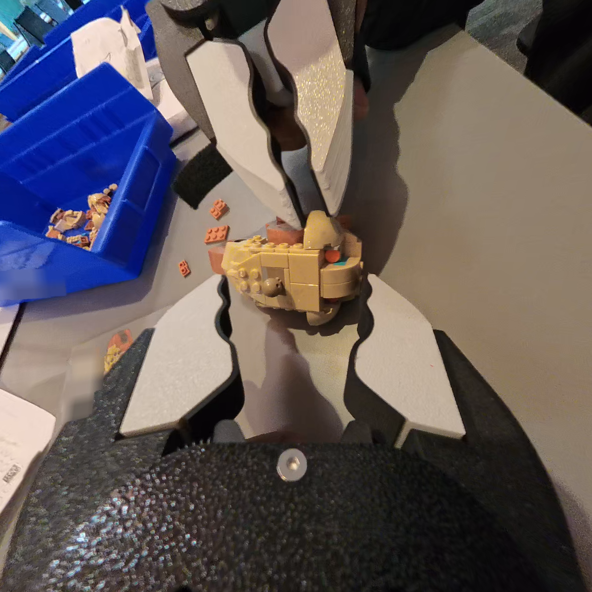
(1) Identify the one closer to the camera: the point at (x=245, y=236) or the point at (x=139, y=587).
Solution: the point at (x=139, y=587)
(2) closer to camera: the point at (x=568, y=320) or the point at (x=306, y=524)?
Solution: the point at (x=306, y=524)
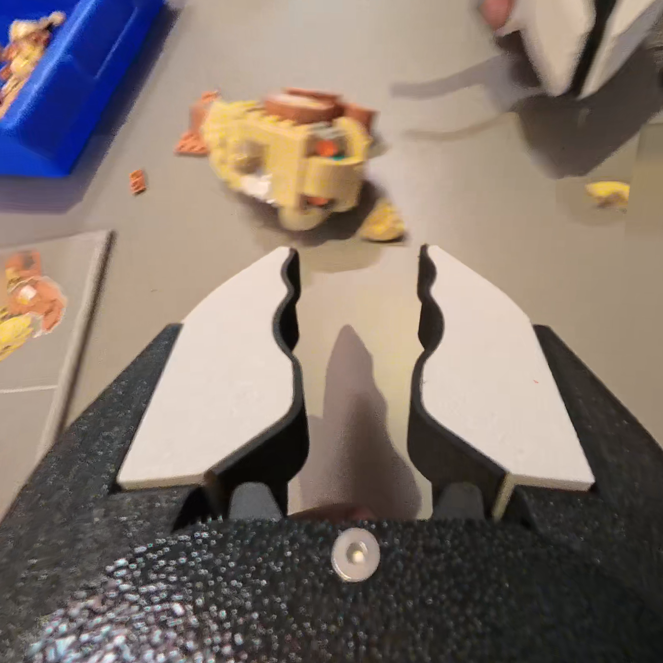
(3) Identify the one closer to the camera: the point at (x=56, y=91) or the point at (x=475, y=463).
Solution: the point at (x=475, y=463)
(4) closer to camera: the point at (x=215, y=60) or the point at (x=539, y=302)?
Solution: the point at (x=539, y=302)
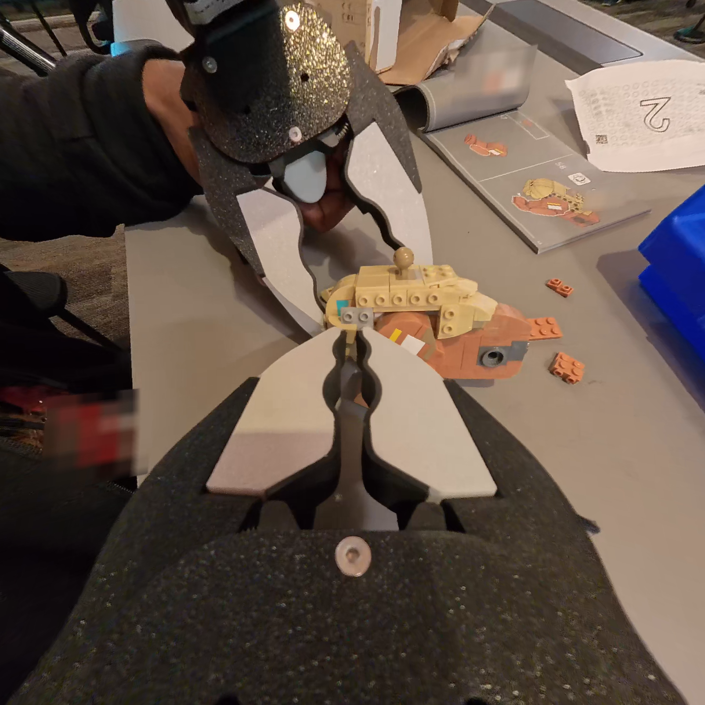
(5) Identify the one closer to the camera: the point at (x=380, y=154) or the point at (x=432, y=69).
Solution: the point at (x=380, y=154)
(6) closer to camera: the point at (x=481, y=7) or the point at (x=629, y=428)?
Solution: the point at (x=629, y=428)
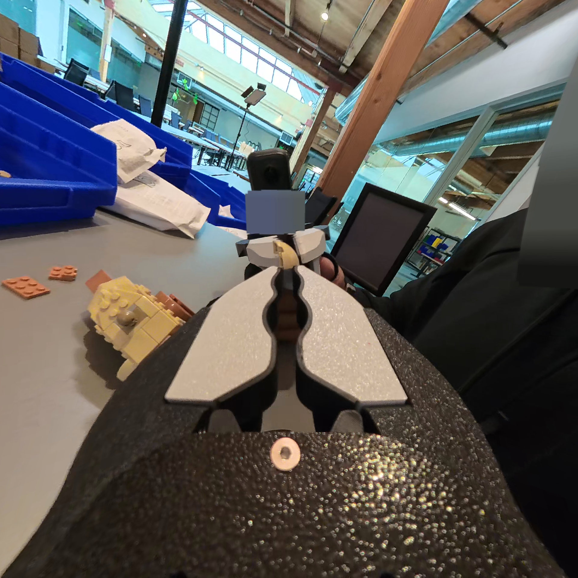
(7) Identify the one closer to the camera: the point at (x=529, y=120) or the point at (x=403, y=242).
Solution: the point at (x=403, y=242)
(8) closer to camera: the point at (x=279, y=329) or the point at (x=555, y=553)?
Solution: the point at (x=555, y=553)
